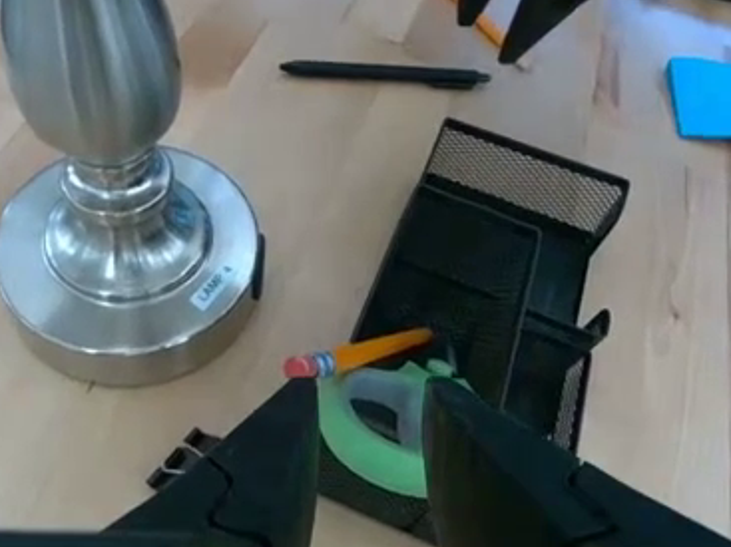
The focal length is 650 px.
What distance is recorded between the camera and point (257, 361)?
0.31 meters

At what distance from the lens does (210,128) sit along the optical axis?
0.39 meters

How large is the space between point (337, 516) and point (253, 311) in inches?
4.32

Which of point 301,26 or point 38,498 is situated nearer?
point 38,498

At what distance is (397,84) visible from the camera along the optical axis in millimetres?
449

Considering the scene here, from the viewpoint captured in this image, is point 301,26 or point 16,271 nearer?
point 16,271

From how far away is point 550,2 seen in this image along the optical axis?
361 millimetres

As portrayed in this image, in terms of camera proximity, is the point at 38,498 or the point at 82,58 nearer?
the point at 82,58

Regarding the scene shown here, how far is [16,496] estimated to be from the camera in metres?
0.25

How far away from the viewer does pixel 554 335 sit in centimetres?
30.6

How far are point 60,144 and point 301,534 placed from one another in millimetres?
204

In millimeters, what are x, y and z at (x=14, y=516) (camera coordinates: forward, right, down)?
(248, -145, 101)

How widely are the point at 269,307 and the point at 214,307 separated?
47 millimetres

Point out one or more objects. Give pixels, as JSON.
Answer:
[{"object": "green-handled scissors", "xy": [379, 428]}]

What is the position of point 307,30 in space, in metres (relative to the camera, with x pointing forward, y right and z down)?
(0.464, -0.042, -0.173)

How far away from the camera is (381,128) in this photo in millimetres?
421

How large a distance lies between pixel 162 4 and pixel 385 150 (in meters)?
0.20

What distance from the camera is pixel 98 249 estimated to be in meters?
0.28
